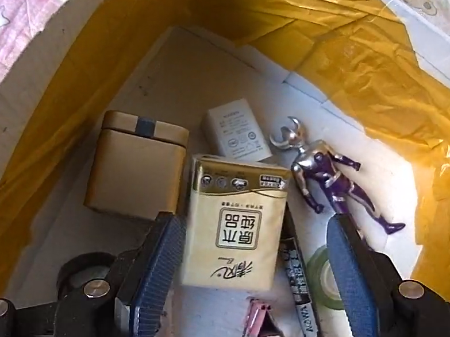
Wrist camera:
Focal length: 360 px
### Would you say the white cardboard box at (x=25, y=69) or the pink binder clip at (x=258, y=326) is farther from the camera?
That would be the pink binder clip.

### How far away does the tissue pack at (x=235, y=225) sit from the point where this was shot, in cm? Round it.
18 cm.

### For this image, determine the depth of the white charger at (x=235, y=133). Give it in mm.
The white charger at (x=235, y=133) sits about 218 mm away.

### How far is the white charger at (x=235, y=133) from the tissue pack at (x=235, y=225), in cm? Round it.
It comes to 6 cm.

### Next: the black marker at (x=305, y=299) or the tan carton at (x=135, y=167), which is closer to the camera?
the tan carton

